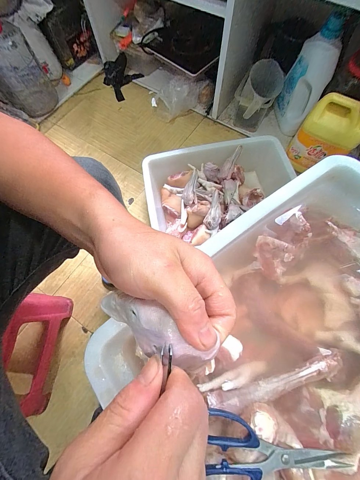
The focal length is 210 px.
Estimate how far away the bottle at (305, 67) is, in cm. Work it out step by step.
Edge pixels: (343, 15), (280, 130)
Actual size: about 42.8 cm
Size in the image = sqrt((343 - 280)^2 + (130 - 15)^2) = 131 px
Depth = focal length * actual size / size in the image = 210 * 42.8 / 131 = 68.6 cm
